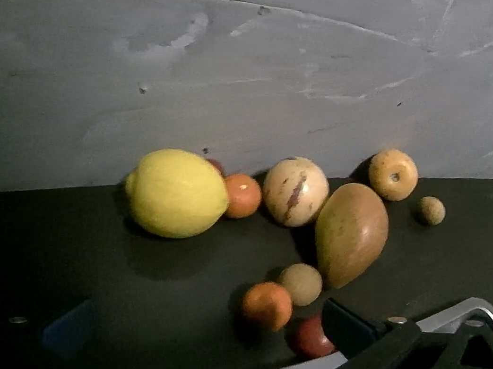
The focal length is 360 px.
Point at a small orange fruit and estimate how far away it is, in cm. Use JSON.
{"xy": [242, 195], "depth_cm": 25.5}
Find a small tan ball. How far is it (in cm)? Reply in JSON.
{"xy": [431, 211], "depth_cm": 29.9}
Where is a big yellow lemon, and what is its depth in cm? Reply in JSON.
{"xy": [177, 194], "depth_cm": 21.9}
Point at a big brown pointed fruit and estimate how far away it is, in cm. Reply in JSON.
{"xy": [351, 233], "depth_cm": 22.6}
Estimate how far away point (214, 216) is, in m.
0.232
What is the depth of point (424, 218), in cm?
30.7
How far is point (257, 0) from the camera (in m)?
0.182
